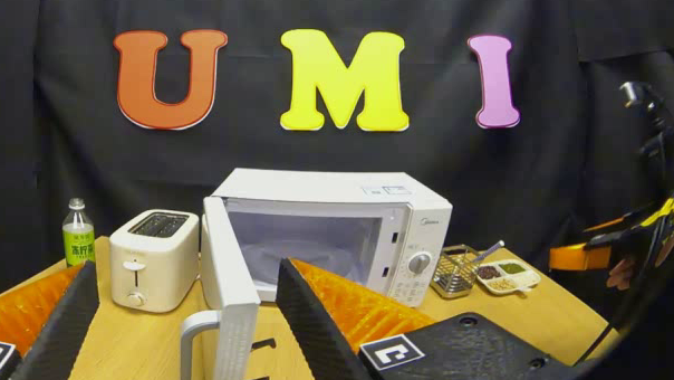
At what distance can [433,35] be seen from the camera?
0.90 m

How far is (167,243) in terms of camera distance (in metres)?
0.50

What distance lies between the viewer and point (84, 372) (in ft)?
1.11

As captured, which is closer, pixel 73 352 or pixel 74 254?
pixel 73 352

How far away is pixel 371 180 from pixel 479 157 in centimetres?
42.5

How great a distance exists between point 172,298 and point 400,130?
688mm

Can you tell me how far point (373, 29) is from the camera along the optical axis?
867 millimetres

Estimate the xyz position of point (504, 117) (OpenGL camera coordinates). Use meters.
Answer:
(0.505, 0.190, -0.946)

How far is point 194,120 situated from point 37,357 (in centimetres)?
83.4

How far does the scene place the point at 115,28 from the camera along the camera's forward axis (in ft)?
2.32

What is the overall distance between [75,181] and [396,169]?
857mm

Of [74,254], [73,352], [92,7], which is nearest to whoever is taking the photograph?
[73,352]

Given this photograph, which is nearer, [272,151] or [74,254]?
[74,254]

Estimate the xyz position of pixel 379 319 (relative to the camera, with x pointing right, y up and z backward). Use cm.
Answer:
(1.9, -5.0, -11.7)

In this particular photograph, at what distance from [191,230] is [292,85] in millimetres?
485

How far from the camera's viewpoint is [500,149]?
98.0cm

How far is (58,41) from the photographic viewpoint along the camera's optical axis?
0.63m

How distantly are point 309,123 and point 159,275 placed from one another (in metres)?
0.55

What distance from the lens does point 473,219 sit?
3.333 feet

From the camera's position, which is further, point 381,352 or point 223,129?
point 223,129

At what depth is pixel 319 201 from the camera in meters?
0.55

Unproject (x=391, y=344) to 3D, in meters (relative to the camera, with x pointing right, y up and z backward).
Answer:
(0.019, -0.049, -0.092)

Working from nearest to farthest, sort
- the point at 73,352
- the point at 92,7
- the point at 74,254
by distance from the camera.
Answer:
the point at 73,352, the point at 74,254, the point at 92,7
